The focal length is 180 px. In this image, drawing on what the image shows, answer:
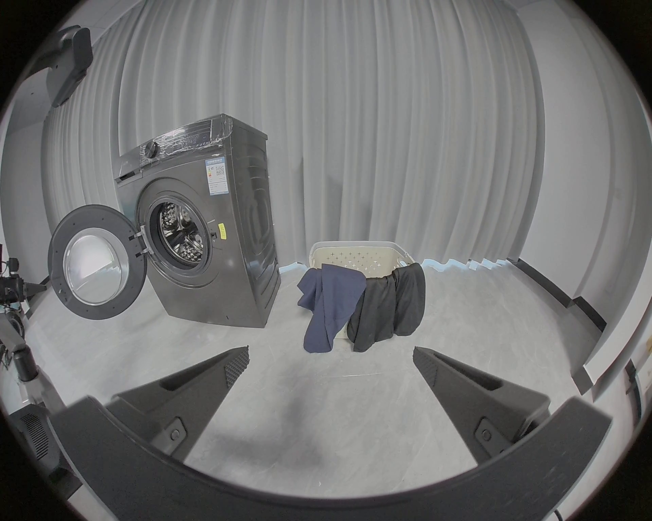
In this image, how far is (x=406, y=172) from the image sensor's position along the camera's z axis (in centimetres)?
93.6

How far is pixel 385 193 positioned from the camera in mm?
1016

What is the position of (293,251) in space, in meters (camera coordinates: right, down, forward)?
(-0.232, -0.061, 1.244)

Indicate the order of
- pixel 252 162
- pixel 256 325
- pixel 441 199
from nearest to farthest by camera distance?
pixel 252 162 → pixel 256 325 → pixel 441 199

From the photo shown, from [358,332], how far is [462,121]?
1.36 meters

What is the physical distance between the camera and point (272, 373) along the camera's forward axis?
1.917 ft

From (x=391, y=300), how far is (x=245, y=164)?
0.69 meters

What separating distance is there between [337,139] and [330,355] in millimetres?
1084

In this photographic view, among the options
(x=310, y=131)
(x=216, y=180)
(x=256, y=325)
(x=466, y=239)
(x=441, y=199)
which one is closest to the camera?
(x=216, y=180)

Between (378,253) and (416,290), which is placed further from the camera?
(378,253)

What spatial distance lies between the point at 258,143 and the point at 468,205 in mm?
1372

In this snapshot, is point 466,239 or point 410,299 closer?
point 410,299

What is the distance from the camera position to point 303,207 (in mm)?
1067

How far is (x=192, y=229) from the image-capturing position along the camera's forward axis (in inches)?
33.08

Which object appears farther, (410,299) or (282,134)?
(282,134)

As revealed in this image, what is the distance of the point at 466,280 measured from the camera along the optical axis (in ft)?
3.57

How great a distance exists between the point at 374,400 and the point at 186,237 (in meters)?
1.19

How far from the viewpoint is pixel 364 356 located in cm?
65.4

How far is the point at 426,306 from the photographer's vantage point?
892mm

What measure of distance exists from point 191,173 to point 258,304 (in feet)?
1.80

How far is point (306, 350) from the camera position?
682 mm

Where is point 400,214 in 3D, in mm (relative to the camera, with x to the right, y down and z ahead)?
(473, -294, 1060)

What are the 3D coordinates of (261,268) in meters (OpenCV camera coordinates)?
(-0.282, 0.037, 0.754)
